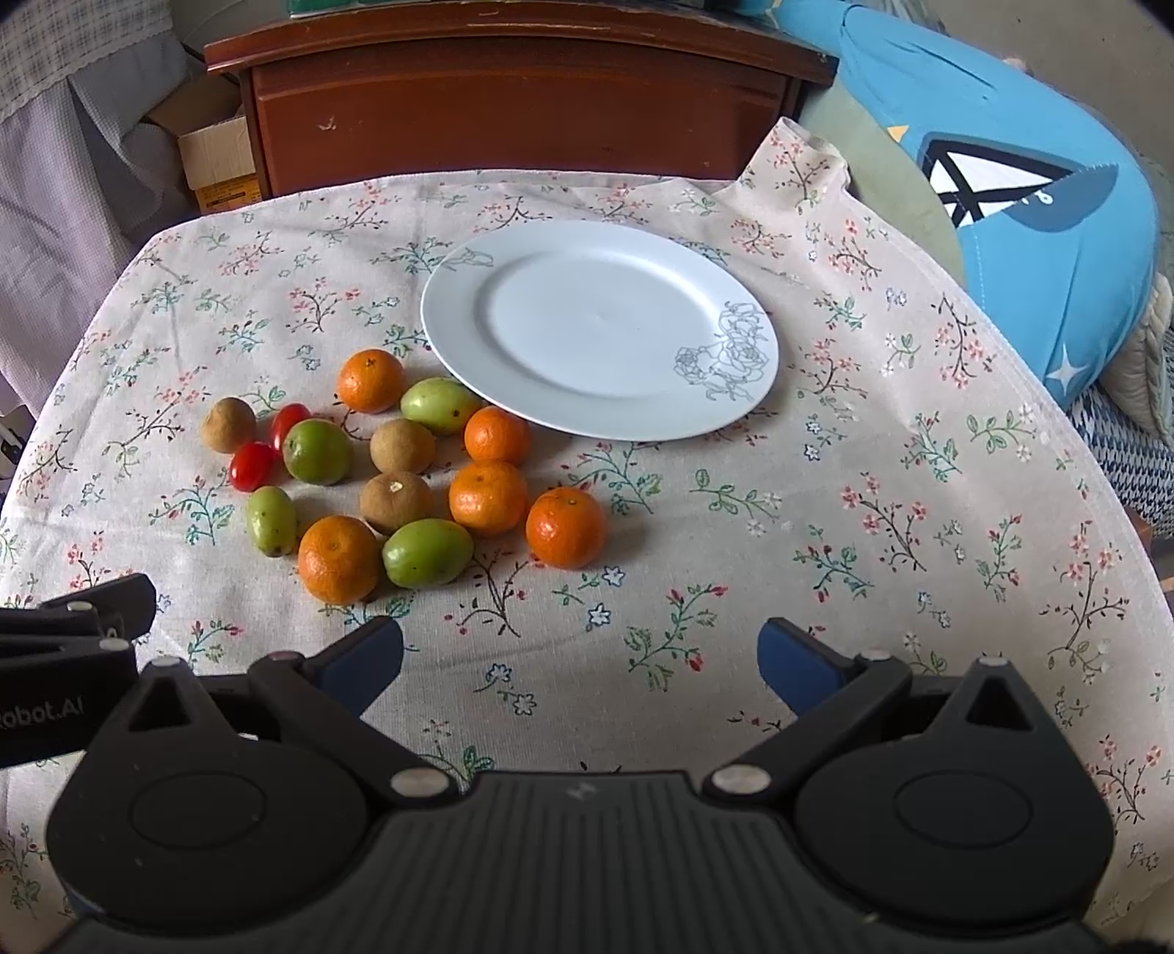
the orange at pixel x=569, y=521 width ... 3.2 centimetres
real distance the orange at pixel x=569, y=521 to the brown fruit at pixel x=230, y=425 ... 17.1 centimetres
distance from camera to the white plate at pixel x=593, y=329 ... 30.1 centimetres
